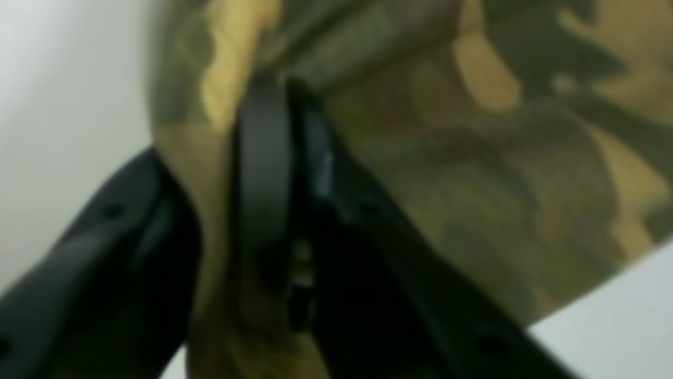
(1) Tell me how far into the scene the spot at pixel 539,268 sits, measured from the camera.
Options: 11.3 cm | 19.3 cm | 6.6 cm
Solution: 19.3 cm
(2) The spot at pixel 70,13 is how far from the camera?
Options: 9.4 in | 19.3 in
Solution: 9.4 in
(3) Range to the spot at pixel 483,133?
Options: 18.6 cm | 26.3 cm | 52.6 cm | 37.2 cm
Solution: 18.6 cm
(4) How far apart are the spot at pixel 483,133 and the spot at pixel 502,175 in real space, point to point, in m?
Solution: 0.014 m
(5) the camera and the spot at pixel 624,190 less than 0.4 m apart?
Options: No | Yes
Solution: Yes
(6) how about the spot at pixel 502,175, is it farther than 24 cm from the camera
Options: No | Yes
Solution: No
